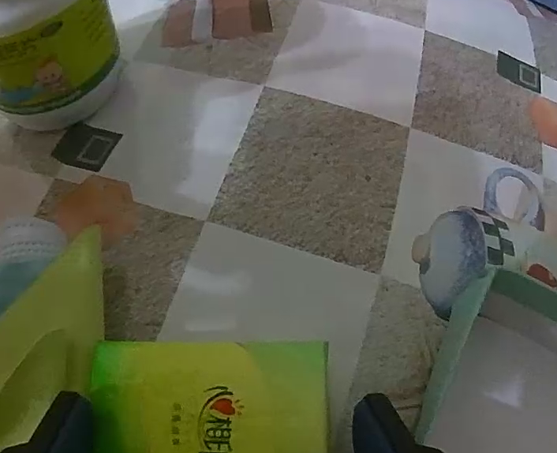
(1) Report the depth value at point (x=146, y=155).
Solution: Roughly 0.179 m.
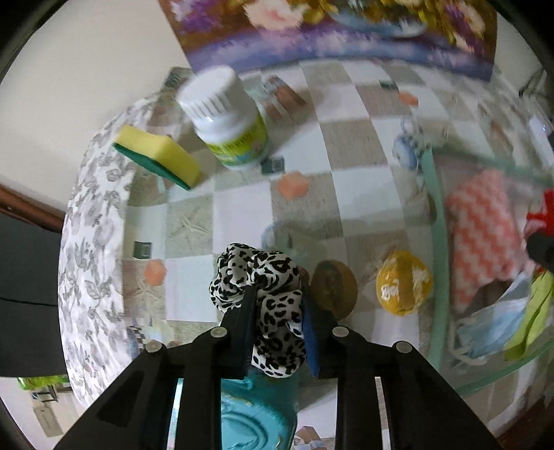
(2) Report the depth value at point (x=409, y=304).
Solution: Roughly 0.142 m.
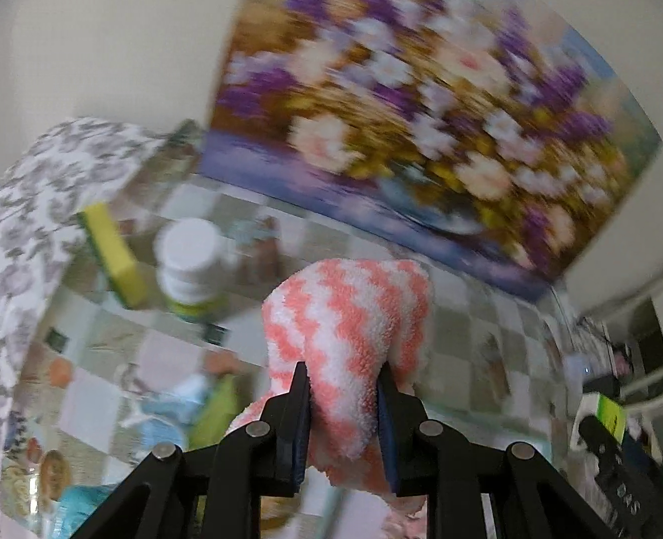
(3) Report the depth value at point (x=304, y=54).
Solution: Roughly 0.281 m.
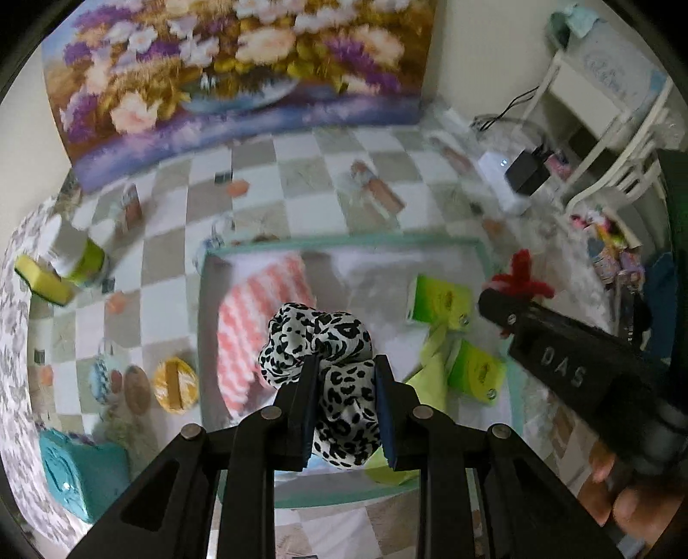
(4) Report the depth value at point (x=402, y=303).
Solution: Roughly 0.263 m.
